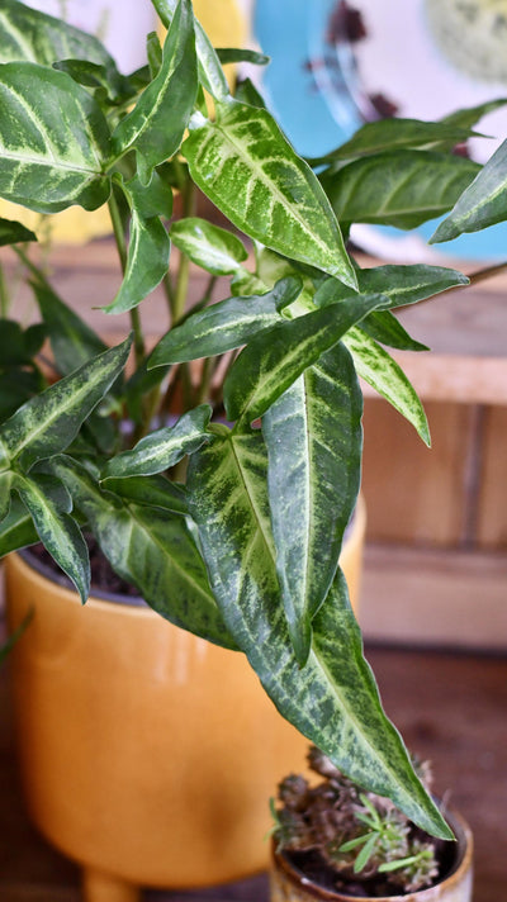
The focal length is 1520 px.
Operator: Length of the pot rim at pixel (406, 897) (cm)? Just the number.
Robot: 7.6
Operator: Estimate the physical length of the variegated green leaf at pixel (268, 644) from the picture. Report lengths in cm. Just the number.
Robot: 15.6
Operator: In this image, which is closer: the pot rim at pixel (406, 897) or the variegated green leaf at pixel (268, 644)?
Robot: variegated green leaf
